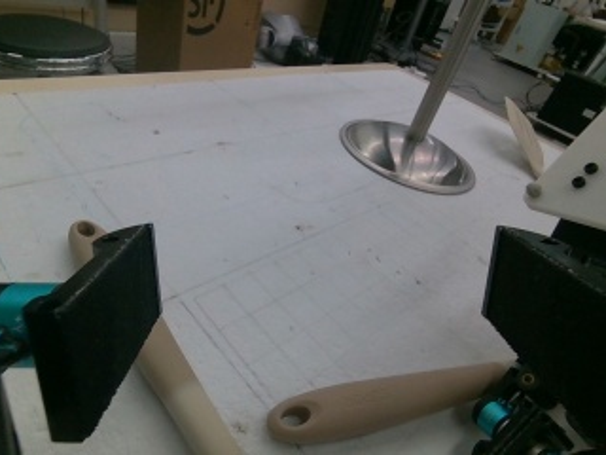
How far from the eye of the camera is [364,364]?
21.7 cm

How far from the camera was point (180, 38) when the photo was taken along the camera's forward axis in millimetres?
1625

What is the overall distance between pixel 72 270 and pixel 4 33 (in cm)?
103.5

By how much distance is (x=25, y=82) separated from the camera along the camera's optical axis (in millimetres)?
352

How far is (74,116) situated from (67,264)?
17.3 centimetres

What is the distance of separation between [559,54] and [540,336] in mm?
4506

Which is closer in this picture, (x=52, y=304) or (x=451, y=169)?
(x=52, y=304)

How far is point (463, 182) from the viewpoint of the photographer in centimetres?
41.6

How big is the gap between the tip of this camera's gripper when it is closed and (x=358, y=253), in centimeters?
17.9

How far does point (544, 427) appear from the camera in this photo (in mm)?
172

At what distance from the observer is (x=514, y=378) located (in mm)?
196

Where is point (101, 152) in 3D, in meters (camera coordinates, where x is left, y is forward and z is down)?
(0.151, 0.299, -0.056)

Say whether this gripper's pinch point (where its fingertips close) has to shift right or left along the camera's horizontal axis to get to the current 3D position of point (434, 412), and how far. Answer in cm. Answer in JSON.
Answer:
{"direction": "right", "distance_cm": 5.9}

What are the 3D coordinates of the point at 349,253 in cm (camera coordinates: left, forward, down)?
(-3.2, 28.7, 1.8)

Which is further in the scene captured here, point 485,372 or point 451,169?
point 451,169

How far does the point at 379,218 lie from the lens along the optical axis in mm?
330

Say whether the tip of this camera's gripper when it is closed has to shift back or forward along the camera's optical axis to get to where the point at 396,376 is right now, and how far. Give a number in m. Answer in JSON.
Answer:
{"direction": "forward", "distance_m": 0.084}

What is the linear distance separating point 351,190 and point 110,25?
2320mm

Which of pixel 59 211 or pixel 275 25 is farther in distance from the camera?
pixel 275 25

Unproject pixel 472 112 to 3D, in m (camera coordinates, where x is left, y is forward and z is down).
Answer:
(-0.257, 0.637, -0.174)

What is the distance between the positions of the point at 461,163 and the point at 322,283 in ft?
0.875

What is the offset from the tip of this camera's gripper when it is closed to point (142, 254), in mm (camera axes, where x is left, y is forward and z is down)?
(39, -26, -1)

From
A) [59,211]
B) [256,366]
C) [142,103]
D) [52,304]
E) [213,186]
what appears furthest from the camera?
[142,103]

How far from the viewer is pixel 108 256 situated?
7.5 cm

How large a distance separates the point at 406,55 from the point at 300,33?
105.9 cm

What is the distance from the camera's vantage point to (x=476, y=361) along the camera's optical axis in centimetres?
24.0

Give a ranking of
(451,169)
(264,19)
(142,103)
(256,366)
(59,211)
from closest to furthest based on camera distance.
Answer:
1. (256,366)
2. (59,211)
3. (142,103)
4. (451,169)
5. (264,19)
